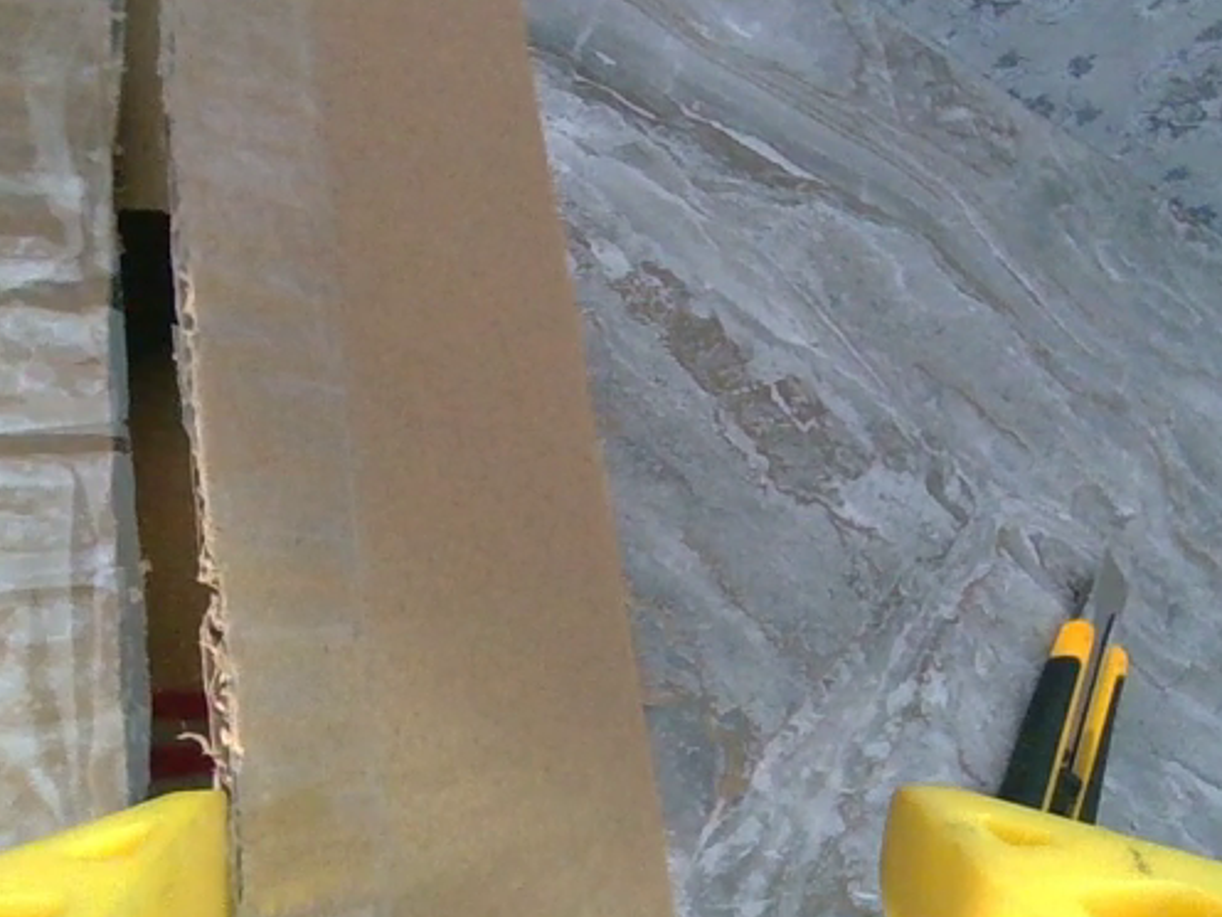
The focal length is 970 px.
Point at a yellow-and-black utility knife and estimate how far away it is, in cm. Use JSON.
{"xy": [1063, 740], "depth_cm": 35.7}
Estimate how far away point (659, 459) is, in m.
0.34
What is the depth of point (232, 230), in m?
0.13
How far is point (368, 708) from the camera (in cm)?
12.4
